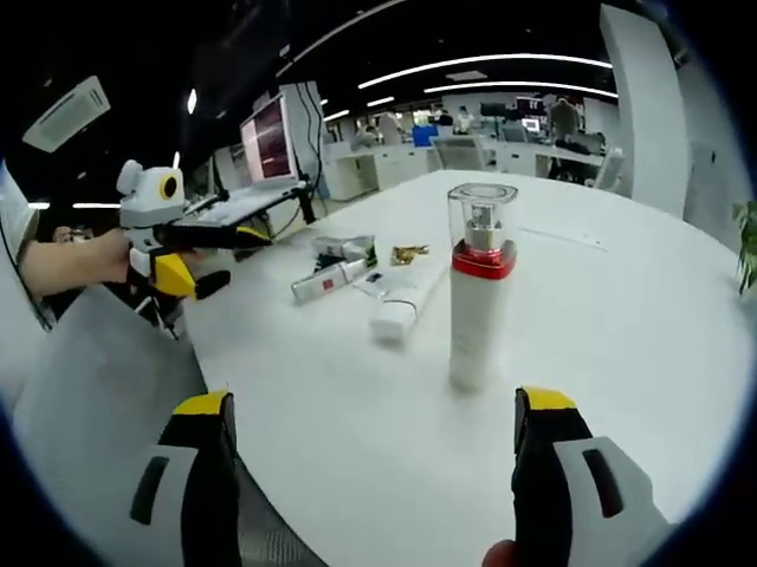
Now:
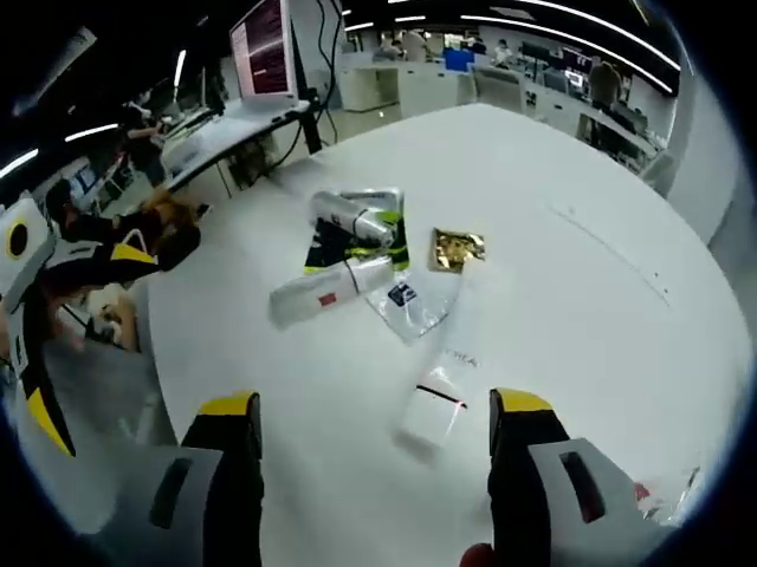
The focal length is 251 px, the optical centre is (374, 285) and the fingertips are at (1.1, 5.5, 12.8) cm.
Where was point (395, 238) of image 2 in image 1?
[369, 255]
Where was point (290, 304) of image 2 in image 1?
[304, 286]
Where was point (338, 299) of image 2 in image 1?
[335, 285]
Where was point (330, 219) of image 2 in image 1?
[326, 251]
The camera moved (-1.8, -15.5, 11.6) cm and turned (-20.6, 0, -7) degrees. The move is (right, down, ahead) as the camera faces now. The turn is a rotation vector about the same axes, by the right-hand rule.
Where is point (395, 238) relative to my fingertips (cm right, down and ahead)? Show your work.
In image 1: (369, 255)
Lens distortion: small
With the camera's turn undone = (369, 255) rotated by (20.6, 0, 7) degrees = (379, 155)
Parallax in y = 155 - 238 = -83 px
Pixels from centre = 155 - 285 = -130 px
Depth = (focal length * move down - pixels from centre * move ahead) / parallax = (251 * (-15.5) - (-130) * 11.6) / (-83) = (-3890.5 - (-1508)) / (-83) = -2382.5 / (-83) = 28.7 cm
Right of the camera ≈ 2.5 cm
Down from the camera ≈ -5.5 cm
From the fingertips = (right, down, depth) - fingertips = (2.5, -5.5, 28.7) - (1.1, 5.5, 12.8) = (1.4, -11.0, 15.9) cm
Between the fingers? no
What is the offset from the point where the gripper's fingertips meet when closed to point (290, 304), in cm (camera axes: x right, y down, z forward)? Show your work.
In image 1: (304, 286)
Lens distortion: small
With the camera's turn undone = (304, 286) rotated by (20.6, 0, 7) degrees = (305, 182)
Parallax in y = 182 - 304 = -122 px
Pixels from centre = 182 - 285 = -103 px
Depth = (focal length * move down - pixels from centre * move ahead) / parallax = (251 * (-15.5) - (-103) * 11.6) / (-122) = (-3890.5 - (-1194.8)) / (-122) = -2695.7 / (-122) = 22.1 cm
Right of the camera ≈ -7.7 cm
Down from the camera ≈ 1.8 cm
From the fingertips = (right, down, depth) - fingertips = (-7.7, 1.8, 22.1) - (1.1, 5.5, 12.8) = (-8.8, -3.7, 9.3) cm
Between the fingers? no
